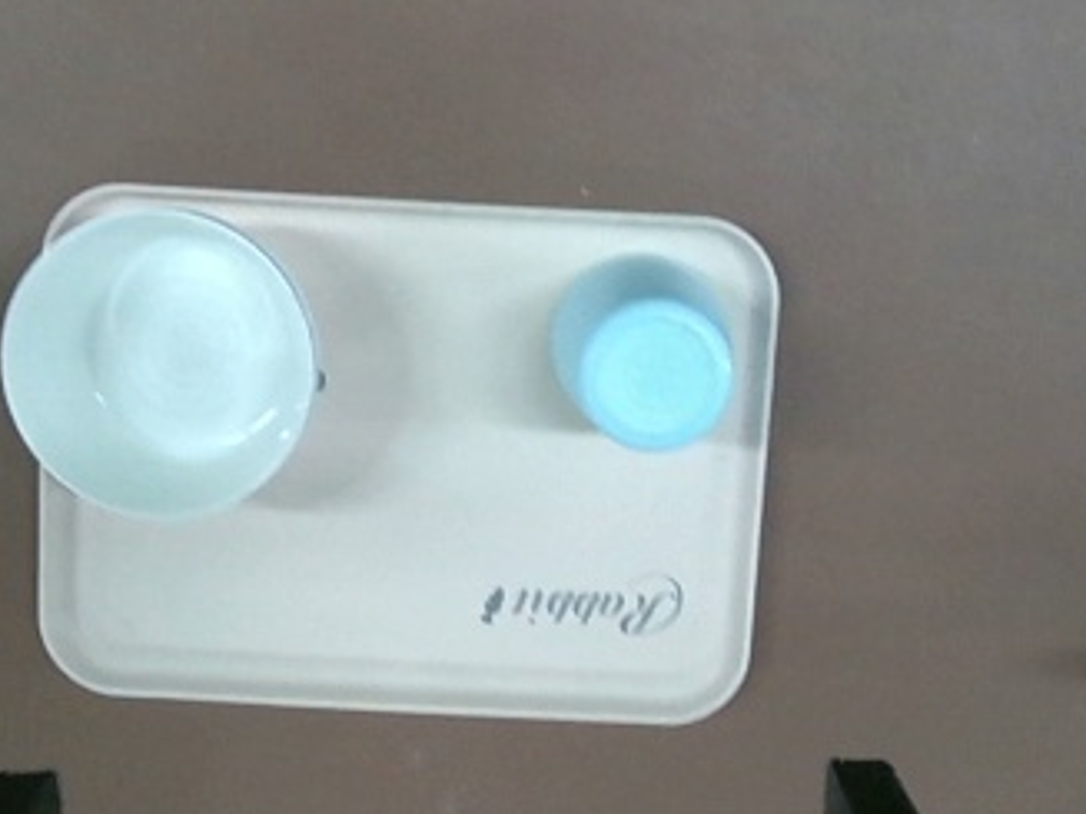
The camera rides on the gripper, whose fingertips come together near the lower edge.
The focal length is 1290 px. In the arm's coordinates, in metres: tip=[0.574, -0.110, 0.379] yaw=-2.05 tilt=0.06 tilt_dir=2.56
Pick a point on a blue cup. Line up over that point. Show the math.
Blue cup: pixel (642, 363)
Spot straight below the gripper: (513, 316)
Gap right in the picture ≈ 0.047 m
Gap up in the picture ≈ -0.004 m
Picture right, in the arm's axes = (cos(yaw), sin(yaw)) = (cos(-2.05), sin(-2.05)) = (-0.461, -0.887)
Picture up, in the arm's axes = (-sin(yaw), cos(yaw)) = (0.887, -0.461)
Move = gap right × picture right + gap up × picture up = 0.047 × (-0.461, -0.887) + (-0.004) × (0.887, -0.461) = (-0.025, -0.040) m
New position = tip + move = (0.574, -0.110) + (-0.025, -0.040) = (0.549, -0.150) m
Distance to move = √((-0.025)² + (-0.040)²) = 0.047 m
Lined up before moving (within 0.02 m)? 0.047 ≥ 0.02, so no
